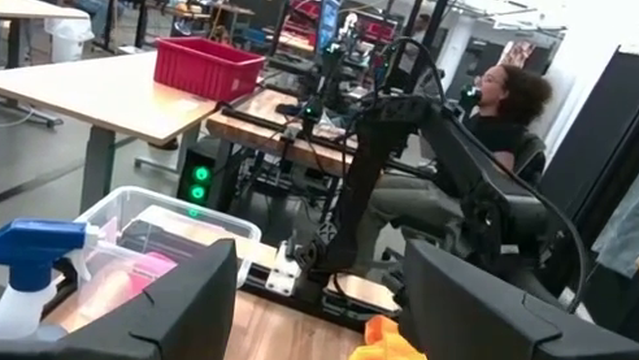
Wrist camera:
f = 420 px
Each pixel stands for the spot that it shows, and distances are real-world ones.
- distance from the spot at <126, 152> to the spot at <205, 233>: 10.0 ft
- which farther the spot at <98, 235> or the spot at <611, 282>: The spot at <611, 282>
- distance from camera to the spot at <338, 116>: 7.6 ft
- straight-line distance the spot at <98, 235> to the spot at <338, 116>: 6.6 ft
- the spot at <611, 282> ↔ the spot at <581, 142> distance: 4.0 ft
